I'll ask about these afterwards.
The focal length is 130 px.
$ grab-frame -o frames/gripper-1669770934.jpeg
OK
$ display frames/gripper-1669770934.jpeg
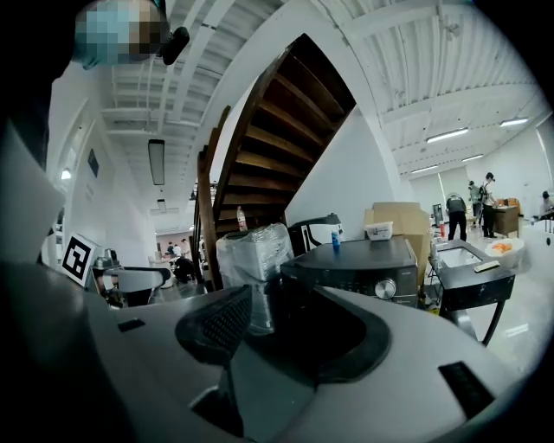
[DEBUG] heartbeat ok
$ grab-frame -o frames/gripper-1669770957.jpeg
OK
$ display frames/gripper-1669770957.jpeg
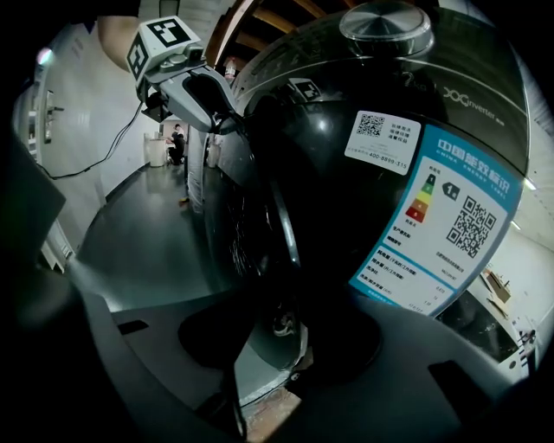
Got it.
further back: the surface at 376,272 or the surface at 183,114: the surface at 183,114
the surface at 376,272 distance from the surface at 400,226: 3 cm
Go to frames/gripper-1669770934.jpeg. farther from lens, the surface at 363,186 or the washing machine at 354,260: the surface at 363,186
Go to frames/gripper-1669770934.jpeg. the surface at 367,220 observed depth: 106 cm
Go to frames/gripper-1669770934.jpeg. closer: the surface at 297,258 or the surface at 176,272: the surface at 297,258
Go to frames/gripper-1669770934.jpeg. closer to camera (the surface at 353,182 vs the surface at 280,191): the surface at 353,182
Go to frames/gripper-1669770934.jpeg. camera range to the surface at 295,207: 228 cm
